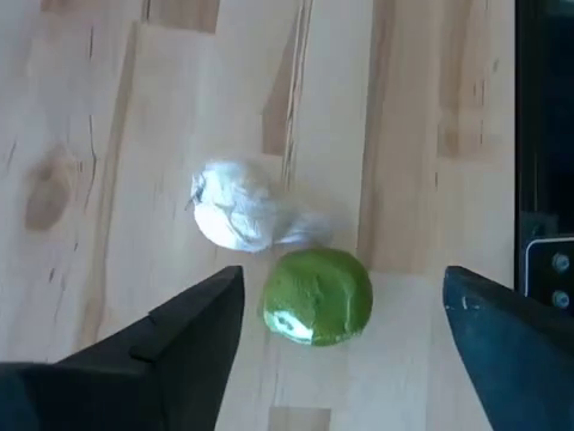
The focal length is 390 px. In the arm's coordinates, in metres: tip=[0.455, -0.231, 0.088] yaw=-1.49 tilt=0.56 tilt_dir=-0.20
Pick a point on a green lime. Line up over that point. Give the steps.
Green lime: pixel (317, 291)
Spot straight below the gripper: (316, 288)
Gap right in the image ~ 0.000 m
Gap up in the image ~ -0.001 m
Image right, in the arm's axes = (cos(yaw), sin(yaw)) = (cos(-1.49), sin(-1.49)) = (0.081, -0.997)
Image up, in the arm's axes = (-sin(yaw), cos(yaw)) = (0.997, 0.081)
Move = gap right * image right + gap up * image up = 0.000 * (0.081, -0.997) + (-0.001) * (0.997, 0.081) = (-0.001, 0.000) m
Target = tip + move = (0.455, -0.231) + (-0.001, 0.000) = (0.454, -0.231) m
Length of the move = sqrt((-0.001)**2 + 0.000**2) = 0.001 m
Lined up to begin with (within 0.02 m)? 0.001 < 0.02, so yes
